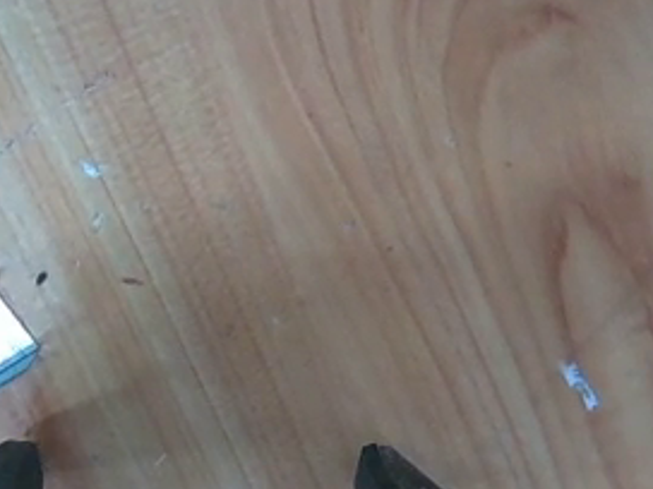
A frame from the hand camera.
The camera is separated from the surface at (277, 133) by 13.3cm.
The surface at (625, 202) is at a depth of 13.7cm.
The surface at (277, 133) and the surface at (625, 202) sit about 5.0cm from each other.
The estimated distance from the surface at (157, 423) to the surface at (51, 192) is 4.0cm.
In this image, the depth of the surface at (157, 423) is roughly 14.6cm.
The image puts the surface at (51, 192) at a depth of 13.4cm.
